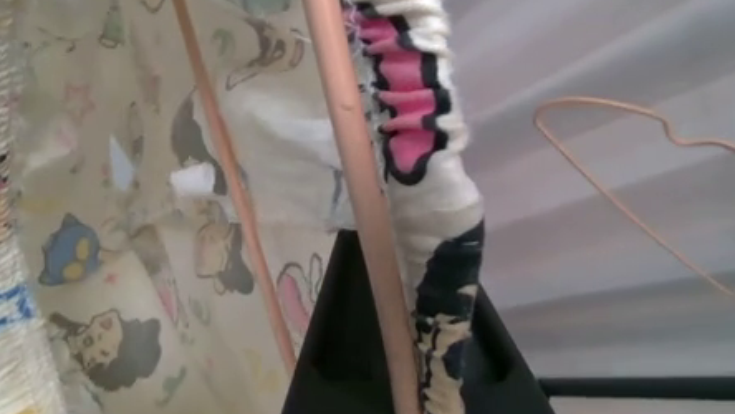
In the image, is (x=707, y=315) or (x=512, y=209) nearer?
(x=707, y=315)

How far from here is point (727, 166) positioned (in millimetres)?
895

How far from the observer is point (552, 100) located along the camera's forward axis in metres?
1.14

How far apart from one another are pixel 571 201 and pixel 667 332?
30.1cm

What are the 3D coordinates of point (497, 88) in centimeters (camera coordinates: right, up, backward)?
(29.4, 26.8, -123.9)

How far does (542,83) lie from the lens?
1149 millimetres

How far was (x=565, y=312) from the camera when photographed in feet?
3.66

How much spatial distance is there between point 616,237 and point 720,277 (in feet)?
0.62

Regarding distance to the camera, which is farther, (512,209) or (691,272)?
(512,209)

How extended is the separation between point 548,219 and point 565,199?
0.06m

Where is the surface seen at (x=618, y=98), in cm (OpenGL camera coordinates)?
(47.0, 20.3, -102.9)

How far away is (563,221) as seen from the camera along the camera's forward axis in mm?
1129

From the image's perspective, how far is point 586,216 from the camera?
1.09 m

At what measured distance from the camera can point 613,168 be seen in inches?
41.09

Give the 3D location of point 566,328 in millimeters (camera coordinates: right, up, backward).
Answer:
(414, -253, -1117)

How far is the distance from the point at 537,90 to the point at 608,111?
6.40 inches

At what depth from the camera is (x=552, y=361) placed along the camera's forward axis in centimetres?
114.4

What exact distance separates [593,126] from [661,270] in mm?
304

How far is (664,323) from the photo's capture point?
973mm

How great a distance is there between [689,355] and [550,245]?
328 millimetres
